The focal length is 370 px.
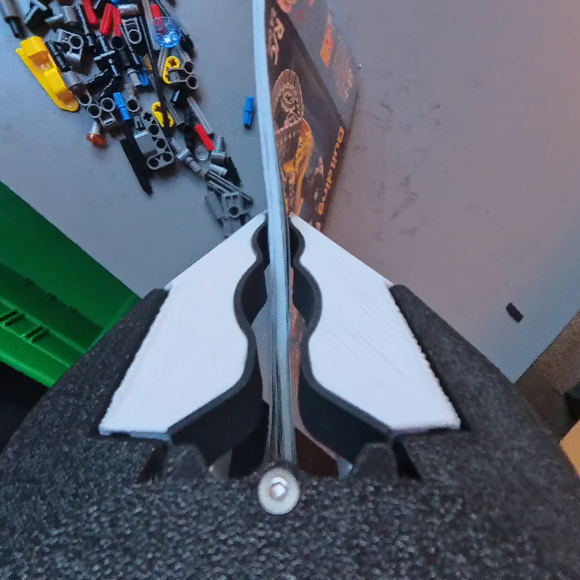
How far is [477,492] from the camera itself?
0.196 ft

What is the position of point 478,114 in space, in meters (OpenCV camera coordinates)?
(0.126, -0.120, 0.240)

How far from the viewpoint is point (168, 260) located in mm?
221

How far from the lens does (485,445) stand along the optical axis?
0.065 m

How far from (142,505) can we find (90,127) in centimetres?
21.0

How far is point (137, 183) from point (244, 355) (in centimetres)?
17.1

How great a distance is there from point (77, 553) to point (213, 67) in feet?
0.740

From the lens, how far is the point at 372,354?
0.262 feet

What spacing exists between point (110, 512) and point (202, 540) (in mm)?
13

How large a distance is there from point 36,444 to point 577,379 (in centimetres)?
144.4

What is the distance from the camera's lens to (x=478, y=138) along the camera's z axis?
24.3 cm

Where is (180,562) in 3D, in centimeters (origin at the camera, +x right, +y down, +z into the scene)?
(-1.3, 3.2, 4.8)

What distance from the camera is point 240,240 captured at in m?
0.114

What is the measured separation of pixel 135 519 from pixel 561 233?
316mm

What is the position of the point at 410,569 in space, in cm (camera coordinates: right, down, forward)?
(1.4, 3.3, 4.9)

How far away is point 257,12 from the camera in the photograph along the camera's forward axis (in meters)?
0.100

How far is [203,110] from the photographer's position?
0.207 m

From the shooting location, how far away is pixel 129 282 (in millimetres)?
219
